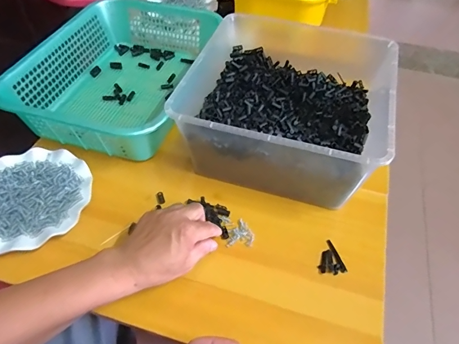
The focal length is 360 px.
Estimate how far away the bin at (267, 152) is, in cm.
59.1
